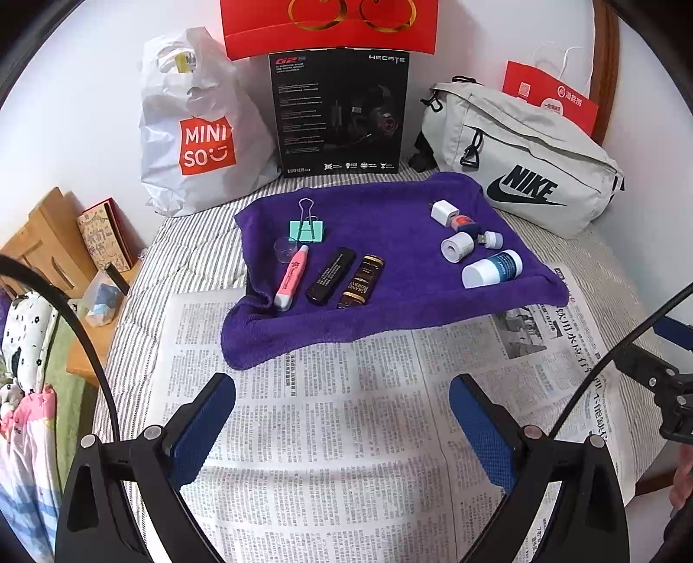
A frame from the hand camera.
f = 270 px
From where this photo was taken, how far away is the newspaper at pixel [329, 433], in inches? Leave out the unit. 7.7
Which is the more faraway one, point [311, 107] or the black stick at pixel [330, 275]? point [311, 107]
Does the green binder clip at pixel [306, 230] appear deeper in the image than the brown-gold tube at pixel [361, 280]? Yes.
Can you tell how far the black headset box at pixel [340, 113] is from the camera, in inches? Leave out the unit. 13.5
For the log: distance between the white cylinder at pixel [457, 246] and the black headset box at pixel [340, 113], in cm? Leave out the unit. 27.6
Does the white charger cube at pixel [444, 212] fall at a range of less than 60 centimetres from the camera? Yes.
